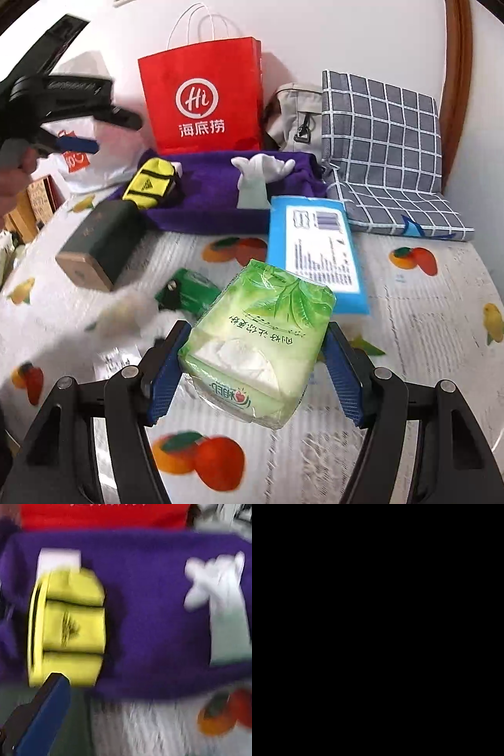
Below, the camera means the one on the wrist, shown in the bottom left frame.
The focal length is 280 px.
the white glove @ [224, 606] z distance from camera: 29.3cm
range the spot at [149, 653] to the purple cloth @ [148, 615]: 5.0cm
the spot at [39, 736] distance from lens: 8.7cm
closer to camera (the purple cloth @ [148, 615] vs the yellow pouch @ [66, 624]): The yellow pouch
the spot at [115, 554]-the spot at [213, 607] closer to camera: The spot at [213, 607]
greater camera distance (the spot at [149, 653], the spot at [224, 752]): The spot at [149, 653]
